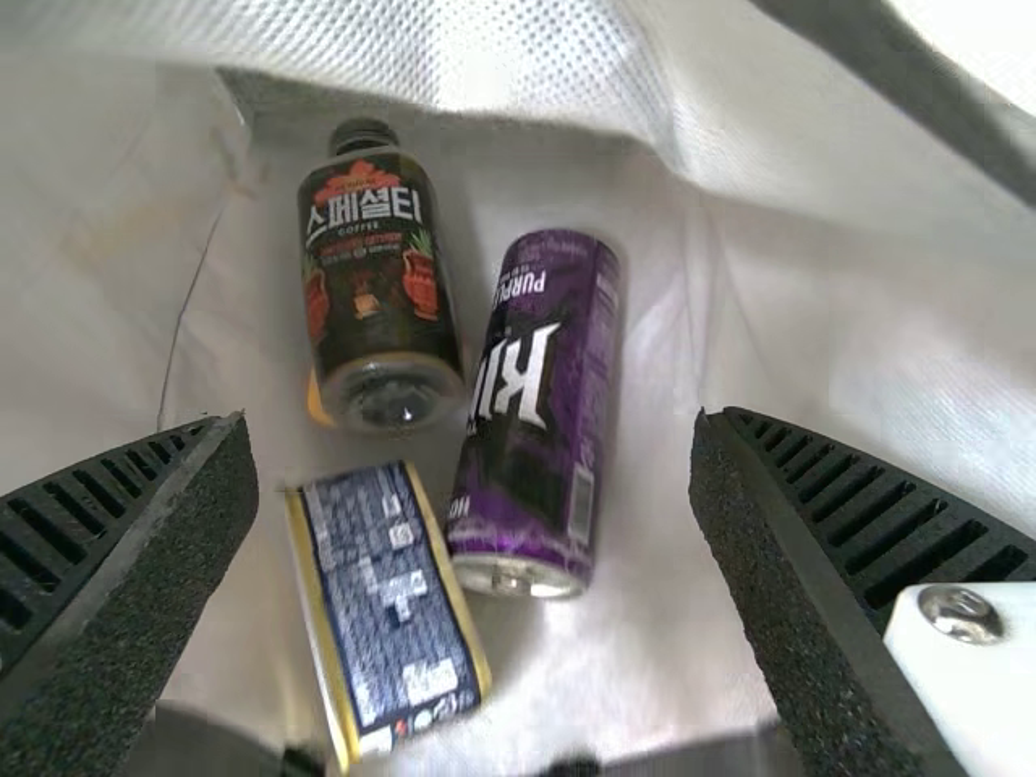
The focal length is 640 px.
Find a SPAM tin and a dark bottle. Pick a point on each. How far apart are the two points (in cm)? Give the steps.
SPAM tin: pixel (387, 598), depth ≈ 20.9 cm
Dark bottle: pixel (381, 277), depth ≈ 26.3 cm
Gap across the image ≈ 11.6 cm
Depth gap = 26.3 - 20.9 = 5.4 cm
Straight-line distance = √(gap across the image² + depth gap²) = √(11.6² + 5.4²) = 12.8 cm
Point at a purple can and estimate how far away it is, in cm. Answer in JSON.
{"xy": [541, 415], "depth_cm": 23.8}
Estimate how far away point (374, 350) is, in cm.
25.0
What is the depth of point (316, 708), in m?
0.207
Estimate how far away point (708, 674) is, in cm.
24.1
